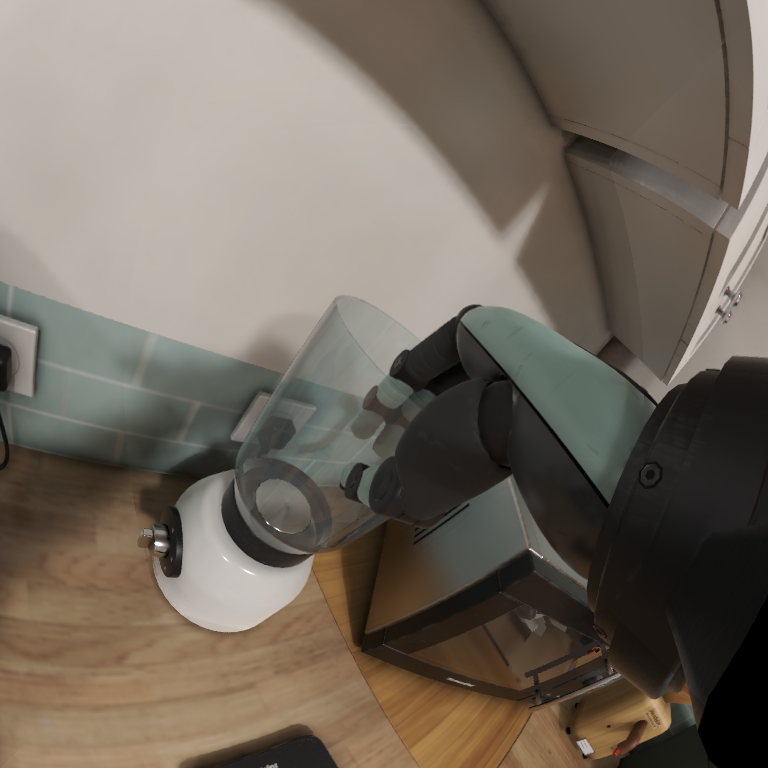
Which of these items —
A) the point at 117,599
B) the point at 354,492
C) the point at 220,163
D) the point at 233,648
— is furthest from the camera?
the point at 233,648

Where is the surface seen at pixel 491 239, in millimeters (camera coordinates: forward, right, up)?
(350, 126, 170)

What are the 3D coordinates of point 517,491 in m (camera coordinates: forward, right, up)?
(0.384, 0.170, -0.137)

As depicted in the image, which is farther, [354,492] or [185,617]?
[185,617]

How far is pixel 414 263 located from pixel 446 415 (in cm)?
28.4

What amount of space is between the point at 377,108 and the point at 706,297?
0.416m

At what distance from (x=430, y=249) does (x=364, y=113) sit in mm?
160

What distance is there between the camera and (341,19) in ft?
0.425

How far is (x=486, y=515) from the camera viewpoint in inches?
15.18

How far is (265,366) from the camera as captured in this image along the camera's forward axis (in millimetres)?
339

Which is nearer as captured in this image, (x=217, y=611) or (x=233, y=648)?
(x=217, y=611)

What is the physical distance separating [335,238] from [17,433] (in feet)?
1.401

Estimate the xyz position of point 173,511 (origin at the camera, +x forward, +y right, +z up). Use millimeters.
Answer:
(248, -195, -118)

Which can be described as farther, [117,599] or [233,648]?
[233,648]

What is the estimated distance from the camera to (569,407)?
56 millimetres

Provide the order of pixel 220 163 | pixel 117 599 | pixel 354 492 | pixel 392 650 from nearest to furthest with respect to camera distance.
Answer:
1. pixel 354 492
2. pixel 220 163
3. pixel 117 599
4. pixel 392 650

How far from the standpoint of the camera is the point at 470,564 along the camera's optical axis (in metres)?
0.338

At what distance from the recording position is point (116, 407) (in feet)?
0.892

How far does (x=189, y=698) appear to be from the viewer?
181 mm

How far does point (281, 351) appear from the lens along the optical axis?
1.100 feet

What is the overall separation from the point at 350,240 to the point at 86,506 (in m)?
0.417

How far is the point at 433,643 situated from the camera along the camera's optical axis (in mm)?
317

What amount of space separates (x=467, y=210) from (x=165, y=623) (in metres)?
0.548
